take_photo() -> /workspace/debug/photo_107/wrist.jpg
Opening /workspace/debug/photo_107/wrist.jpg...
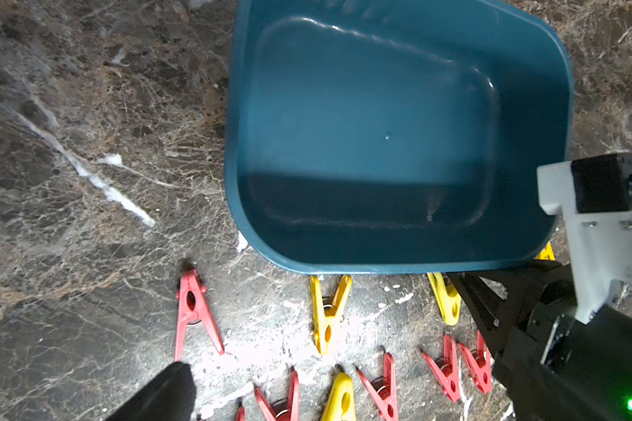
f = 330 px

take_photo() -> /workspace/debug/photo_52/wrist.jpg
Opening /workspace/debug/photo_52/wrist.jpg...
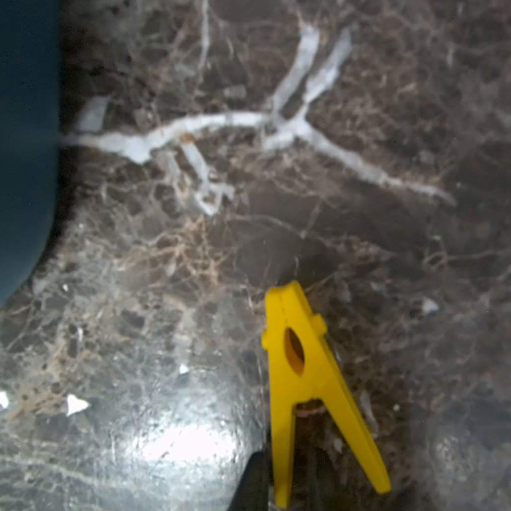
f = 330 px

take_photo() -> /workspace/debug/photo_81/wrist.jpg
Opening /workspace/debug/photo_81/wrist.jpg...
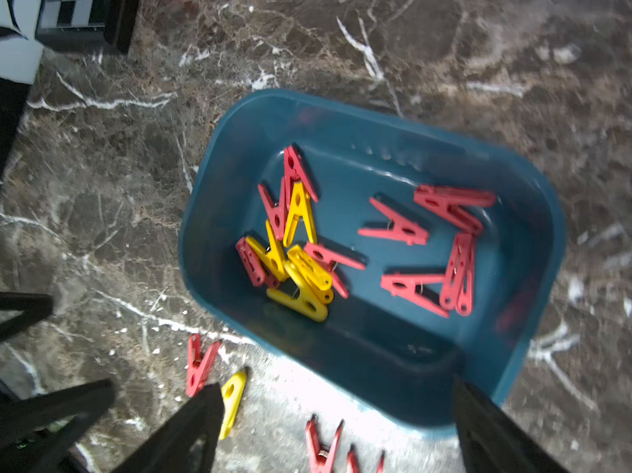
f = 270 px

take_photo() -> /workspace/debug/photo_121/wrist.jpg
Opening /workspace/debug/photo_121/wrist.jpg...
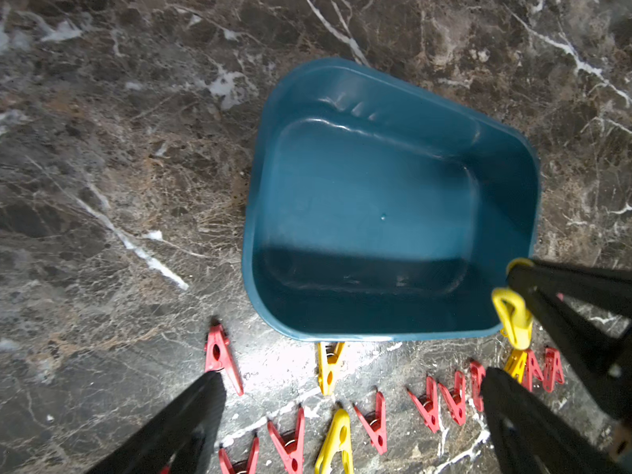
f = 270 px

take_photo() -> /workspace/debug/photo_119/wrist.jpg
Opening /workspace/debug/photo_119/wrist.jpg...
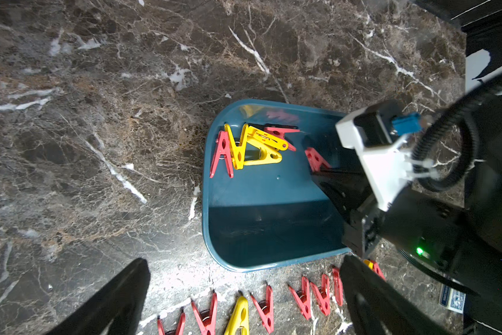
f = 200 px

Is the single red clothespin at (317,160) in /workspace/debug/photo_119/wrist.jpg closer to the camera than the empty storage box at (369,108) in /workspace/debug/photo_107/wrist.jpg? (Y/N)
N
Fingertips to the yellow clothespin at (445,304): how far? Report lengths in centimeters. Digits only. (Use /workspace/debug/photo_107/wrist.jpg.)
21.0
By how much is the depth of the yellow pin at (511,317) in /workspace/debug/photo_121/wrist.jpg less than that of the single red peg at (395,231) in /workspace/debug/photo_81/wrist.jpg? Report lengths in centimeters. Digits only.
4.0
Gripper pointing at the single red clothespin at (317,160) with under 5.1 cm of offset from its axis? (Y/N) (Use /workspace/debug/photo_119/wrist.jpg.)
N
